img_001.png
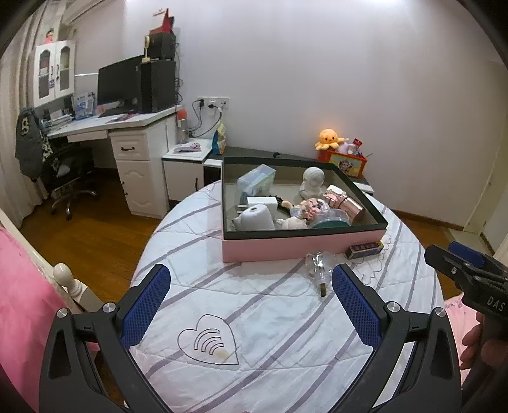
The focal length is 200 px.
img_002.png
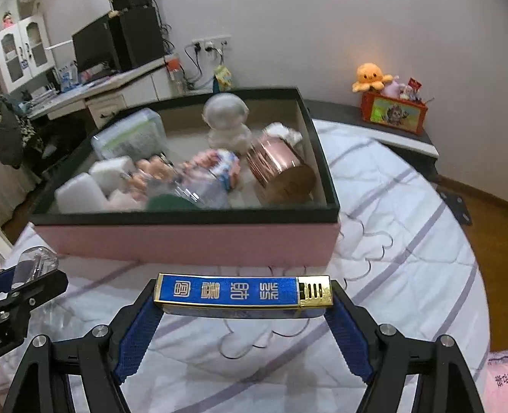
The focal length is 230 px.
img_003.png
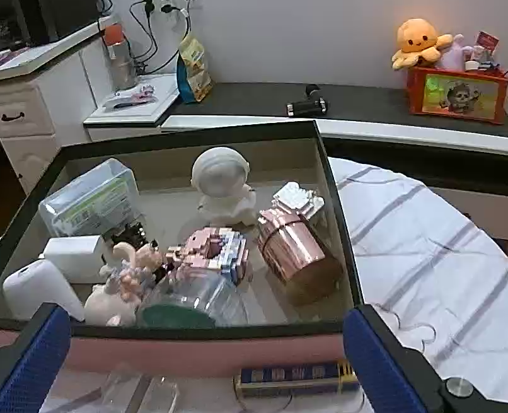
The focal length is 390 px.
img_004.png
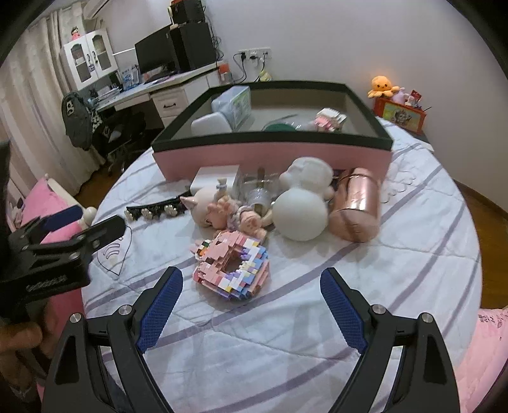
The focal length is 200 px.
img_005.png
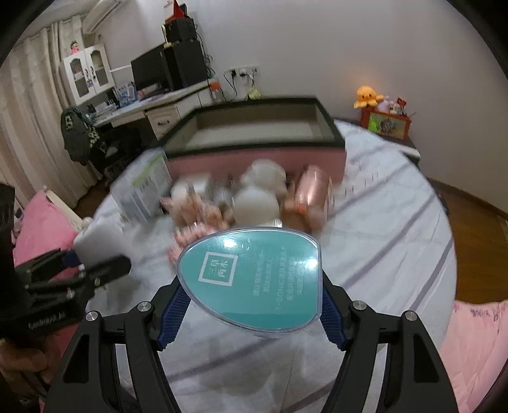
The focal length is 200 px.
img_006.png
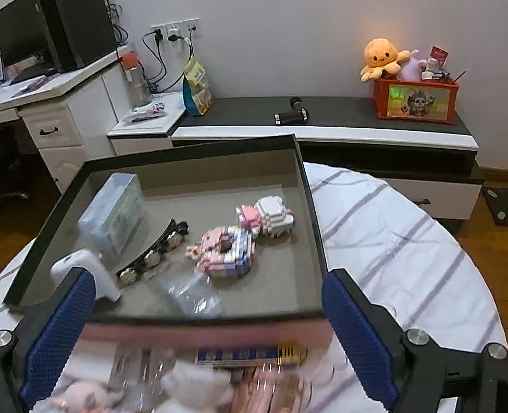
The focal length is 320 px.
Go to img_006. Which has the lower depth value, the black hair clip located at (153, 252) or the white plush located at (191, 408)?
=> That's the white plush.
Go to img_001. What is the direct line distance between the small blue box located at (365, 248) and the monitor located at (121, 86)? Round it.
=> It comes to 70 inches.
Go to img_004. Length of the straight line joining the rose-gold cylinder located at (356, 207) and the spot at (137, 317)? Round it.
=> About 6 inches, straight-line.
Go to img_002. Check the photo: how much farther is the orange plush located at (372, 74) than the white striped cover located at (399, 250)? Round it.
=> About 28 inches.
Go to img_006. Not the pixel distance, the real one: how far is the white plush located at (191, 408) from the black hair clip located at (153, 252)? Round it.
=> Just about 7 inches.
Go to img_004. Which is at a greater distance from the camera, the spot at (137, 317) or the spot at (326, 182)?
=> I'd go with the spot at (326, 182).
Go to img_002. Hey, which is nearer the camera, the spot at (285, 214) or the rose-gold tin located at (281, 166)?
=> The spot at (285, 214) is closest.
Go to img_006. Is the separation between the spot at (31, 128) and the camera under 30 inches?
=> Nope
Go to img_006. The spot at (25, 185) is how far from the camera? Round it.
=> About 69 inches from the camera.
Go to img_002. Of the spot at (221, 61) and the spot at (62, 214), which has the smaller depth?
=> Looks like the spot at (62, 214).
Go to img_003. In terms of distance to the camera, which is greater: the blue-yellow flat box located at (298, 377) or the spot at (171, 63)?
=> That's the spot at (171, 63).
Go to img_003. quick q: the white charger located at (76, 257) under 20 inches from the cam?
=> Yep
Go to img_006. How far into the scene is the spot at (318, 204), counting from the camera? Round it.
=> It's 14 inches away.
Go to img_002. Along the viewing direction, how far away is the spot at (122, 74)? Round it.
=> It's 37 inches away.
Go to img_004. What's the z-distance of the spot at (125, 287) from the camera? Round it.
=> Looks like 6 inches.
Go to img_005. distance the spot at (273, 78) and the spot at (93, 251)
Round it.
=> It's about 58 inches.
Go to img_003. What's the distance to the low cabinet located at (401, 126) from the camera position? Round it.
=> I'd estimate 42 inches.
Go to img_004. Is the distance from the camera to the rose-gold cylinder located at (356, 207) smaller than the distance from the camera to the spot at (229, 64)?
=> Yep
